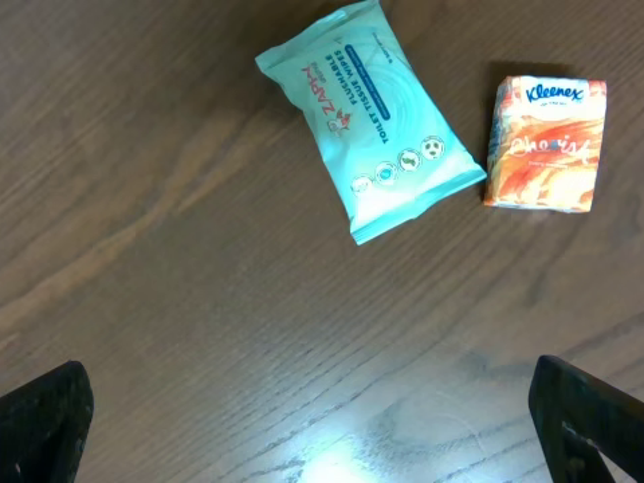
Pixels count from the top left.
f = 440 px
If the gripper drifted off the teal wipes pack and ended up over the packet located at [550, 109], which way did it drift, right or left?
Right.
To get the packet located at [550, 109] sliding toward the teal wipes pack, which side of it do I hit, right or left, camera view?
Right.
